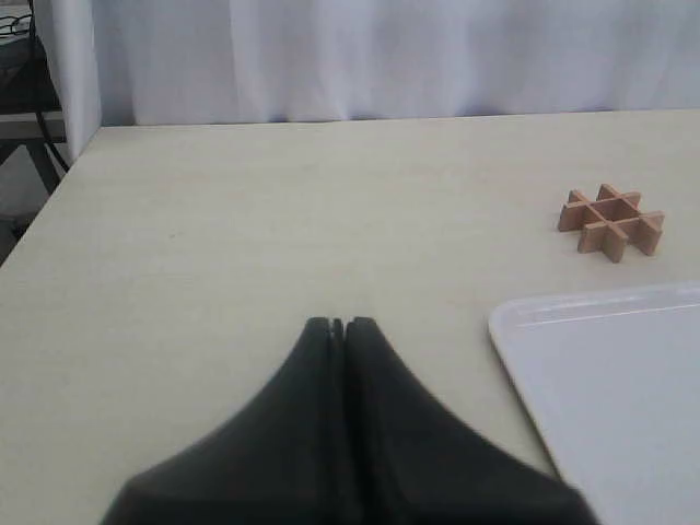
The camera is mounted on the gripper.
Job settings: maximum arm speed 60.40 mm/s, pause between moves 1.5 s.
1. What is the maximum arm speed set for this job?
The maximum arm speed is 60.40 mm/s.
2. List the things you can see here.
Table, brown hash-shaped piece, white tray, white curtain, black cable, dark gripper fingers
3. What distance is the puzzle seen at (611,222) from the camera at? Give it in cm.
44.3 cm
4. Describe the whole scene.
A pale, mostly empty tabletop fills the view, with a brown hash-shaped piece on the right and a white, shallow tray in front of it, cut off by the photo's edge. Two dark gripper fingers reach in from the bottom, close together. Behind the table hangs a white curtain, and a black cable shows at the upper left.
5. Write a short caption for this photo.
A dark gripper points over a pale table holding a brown hash-shaped piece and part of a white tray.
